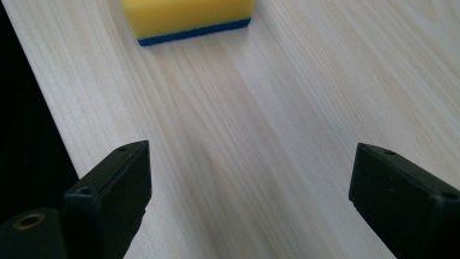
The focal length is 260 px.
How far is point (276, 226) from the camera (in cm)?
14.1
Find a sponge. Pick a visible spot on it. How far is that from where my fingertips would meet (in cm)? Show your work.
Where the fingertips would meet: at (245, 155), depth ~ 11.2 cm
Sponge: at (187, 11), depth ~ 13.8 cm
Forward = object depth - fingertip depth = 13.8 - 11.2 = 2.6 cm
Right of the fingertips ~ -2.9 cm
Down from the fingertips ~ -7.4 cm
Straight-line distance = sqrt(forward**2 + right**2 + down**2) = sqrt(2.6**2 + (-2.9)**2 + (-7.4)**2) = 8.4 cm
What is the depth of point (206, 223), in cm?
14.0
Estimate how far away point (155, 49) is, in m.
0.159
